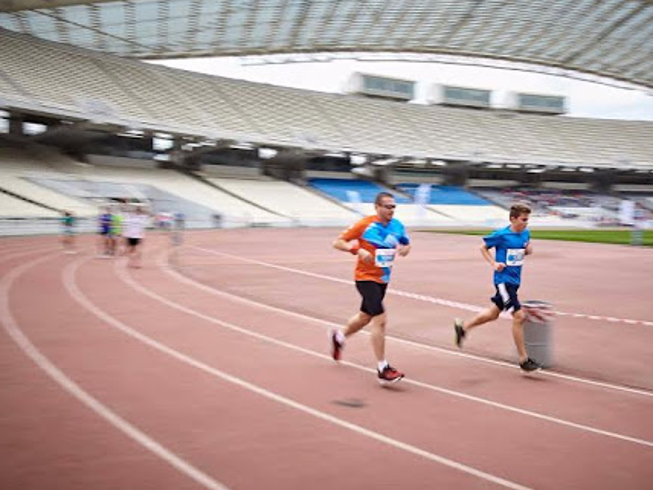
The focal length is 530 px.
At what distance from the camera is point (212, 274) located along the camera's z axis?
14.2m

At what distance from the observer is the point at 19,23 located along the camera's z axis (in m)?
41.0

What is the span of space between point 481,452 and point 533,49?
185 ft

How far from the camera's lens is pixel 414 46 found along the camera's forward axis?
51.6m

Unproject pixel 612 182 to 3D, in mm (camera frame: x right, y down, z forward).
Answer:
(37822, -8235, 67068)

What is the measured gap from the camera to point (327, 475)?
351 cm

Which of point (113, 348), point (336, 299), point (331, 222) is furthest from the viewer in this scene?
point (331, 222)

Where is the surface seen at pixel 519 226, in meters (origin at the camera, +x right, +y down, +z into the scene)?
(2.13, -0.20, 5.71)

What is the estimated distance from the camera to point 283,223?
138 ft

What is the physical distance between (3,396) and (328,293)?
22.2ft

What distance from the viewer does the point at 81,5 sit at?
3702 cm

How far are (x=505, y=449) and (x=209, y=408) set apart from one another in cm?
246

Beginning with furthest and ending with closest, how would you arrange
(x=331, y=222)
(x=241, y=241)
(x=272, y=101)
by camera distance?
(x=272, y=101) > (x=331, y=222) > (x=241, y=241)

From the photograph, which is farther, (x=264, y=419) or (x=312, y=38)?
(x=312, y=38)

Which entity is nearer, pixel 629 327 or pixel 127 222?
pixel 629 327

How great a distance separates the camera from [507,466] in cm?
357

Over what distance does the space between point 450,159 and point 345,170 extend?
11.9 m

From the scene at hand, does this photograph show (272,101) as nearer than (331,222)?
No

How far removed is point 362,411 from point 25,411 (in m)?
2.77

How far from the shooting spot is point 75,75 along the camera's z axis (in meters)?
41.7

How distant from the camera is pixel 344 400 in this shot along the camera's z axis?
16.2 ft

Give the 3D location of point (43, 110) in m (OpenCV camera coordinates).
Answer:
(-18.17, -8.74, 35.90)

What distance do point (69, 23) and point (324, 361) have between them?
142 ft
